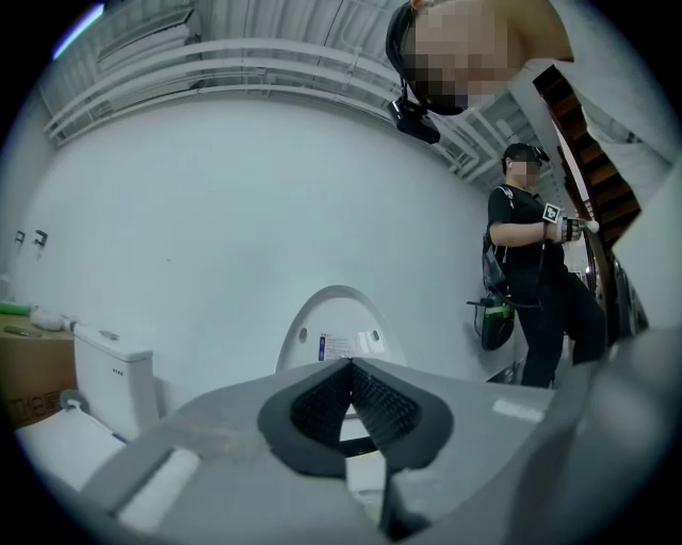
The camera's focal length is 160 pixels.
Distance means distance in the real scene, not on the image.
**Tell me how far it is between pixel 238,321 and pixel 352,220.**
64.3 centimetres

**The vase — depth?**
not visible

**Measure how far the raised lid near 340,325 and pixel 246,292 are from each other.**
35.5 centimetres

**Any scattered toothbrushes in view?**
no

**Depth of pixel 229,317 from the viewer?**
48.0 centimetres

